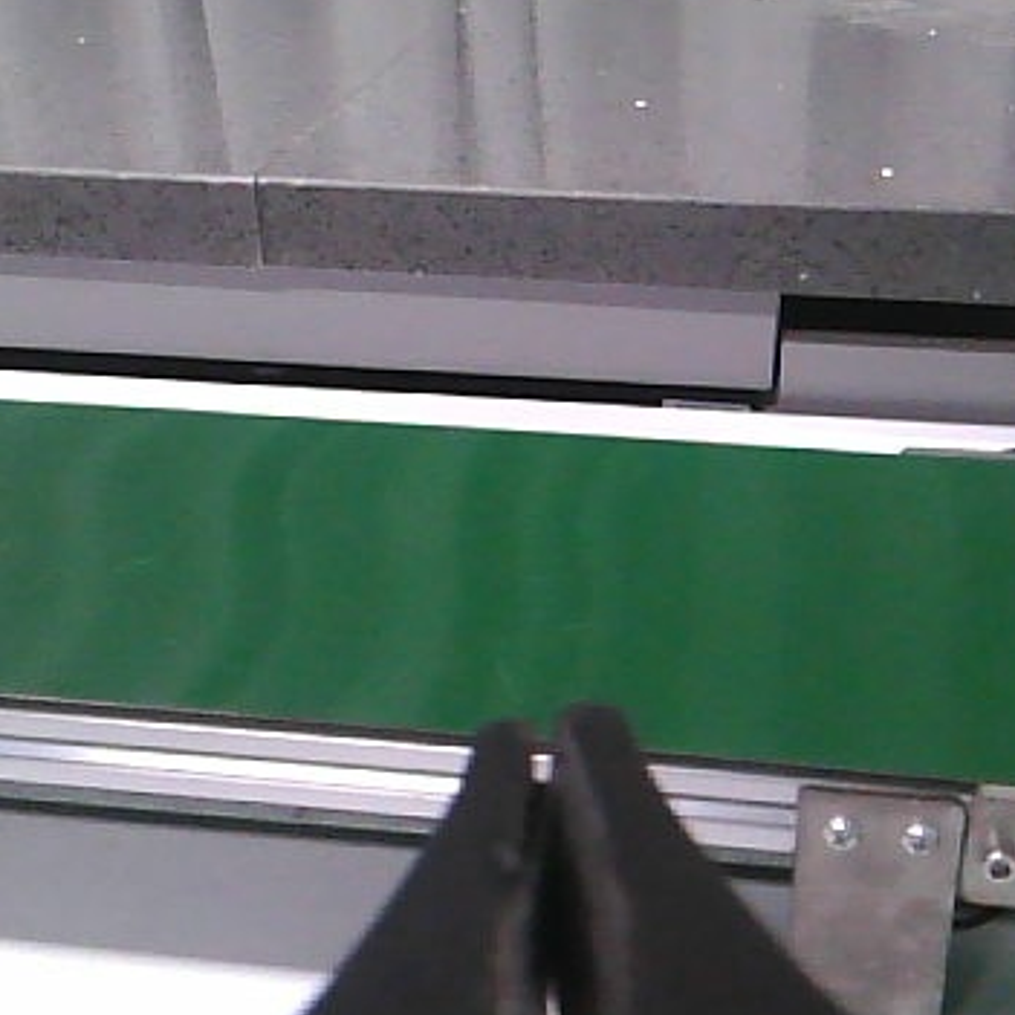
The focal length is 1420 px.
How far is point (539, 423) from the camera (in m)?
0.615
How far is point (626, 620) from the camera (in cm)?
35.0
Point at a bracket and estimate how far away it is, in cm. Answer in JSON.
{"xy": [877, 851], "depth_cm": 29.9}
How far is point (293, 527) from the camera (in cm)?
39.0
